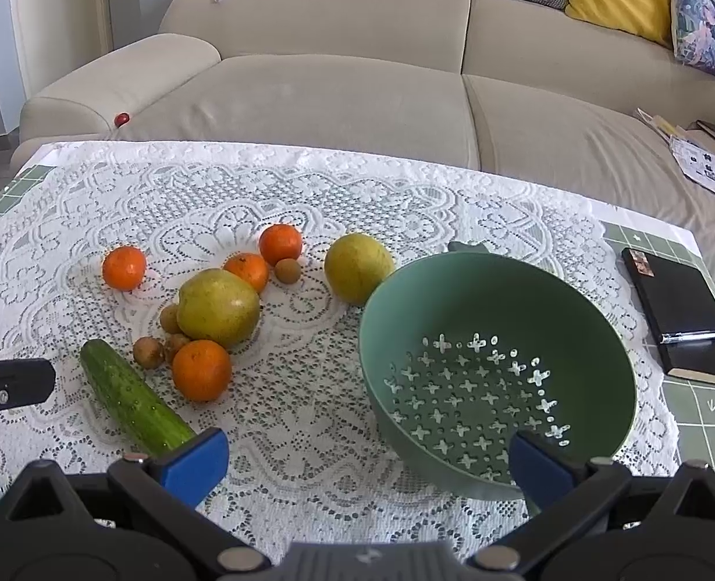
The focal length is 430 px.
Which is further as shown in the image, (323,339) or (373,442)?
(323,339)

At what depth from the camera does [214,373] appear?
306 millimetres

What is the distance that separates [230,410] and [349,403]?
9.3cm

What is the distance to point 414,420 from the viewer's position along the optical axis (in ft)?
1.041

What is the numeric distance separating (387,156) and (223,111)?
0.353 metres

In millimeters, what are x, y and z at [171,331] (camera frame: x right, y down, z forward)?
(-163, 34, 359)

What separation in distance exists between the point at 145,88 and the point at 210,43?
42.6 cm

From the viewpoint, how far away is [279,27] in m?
1.146

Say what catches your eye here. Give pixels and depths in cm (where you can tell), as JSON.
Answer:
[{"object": "pen", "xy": [694, 336], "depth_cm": 38.2}, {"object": "white lace tablecloth", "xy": [288, 449]}, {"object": "smooth green plastic colander bowl", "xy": [597, 345], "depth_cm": 29.7}]

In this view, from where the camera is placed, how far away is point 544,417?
323 mm

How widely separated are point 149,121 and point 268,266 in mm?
572

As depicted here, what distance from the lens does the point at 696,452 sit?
0.295 metres

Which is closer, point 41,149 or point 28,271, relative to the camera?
point 28,271

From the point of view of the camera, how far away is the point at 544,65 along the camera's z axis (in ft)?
3.602

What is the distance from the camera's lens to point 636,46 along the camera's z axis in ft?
3.320

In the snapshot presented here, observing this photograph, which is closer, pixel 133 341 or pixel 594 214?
pixel 133 341

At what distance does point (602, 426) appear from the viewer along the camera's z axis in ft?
0.858

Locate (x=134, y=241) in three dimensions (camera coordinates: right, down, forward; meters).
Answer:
(-0.261, -0.062, 0.464)
